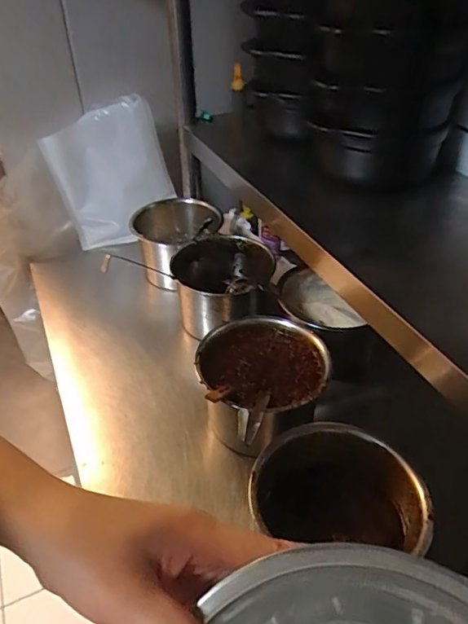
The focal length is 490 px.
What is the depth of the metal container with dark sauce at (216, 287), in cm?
74.4
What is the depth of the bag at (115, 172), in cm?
90.8
